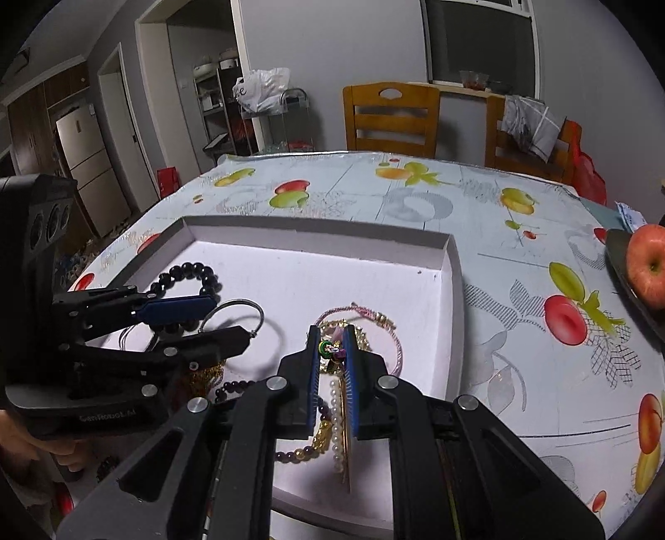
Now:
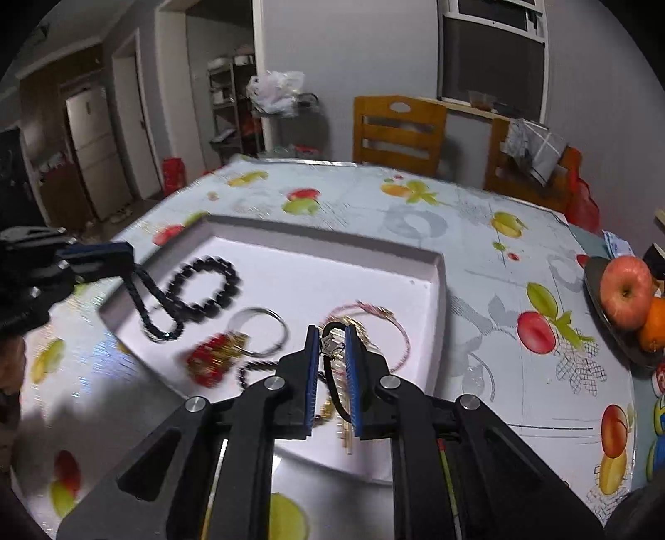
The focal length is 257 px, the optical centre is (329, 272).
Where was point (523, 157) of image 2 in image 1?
[523, 134]
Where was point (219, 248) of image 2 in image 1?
[201, 252]
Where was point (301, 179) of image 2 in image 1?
[290, 171]
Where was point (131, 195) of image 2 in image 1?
[129, 210]
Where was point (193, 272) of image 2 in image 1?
[172, 280]
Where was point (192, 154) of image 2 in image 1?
[186, 163]
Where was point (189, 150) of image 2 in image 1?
[183, 159]
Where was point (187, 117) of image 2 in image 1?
[177, 126]
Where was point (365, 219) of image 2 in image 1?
[361, 205]
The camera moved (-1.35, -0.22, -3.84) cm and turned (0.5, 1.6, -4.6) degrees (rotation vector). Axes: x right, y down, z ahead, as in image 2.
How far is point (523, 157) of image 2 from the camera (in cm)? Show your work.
In image 1: (523, 134)
Lens distortion: too large to triangulate
Estimated depth ≈ 67.6 cm
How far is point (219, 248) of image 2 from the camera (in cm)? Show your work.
In image 1: (201, 252)
Lens distortion: too large to triangulate
Estimated depth ≈ 29.8 cm
